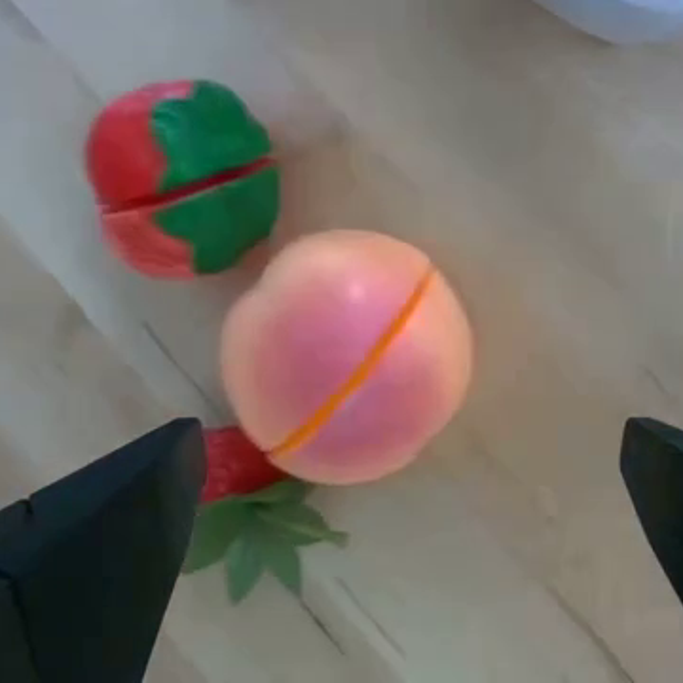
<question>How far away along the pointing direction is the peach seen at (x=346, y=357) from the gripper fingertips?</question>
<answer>1cm</answer>
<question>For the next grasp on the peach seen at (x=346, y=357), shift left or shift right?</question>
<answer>left</answer>
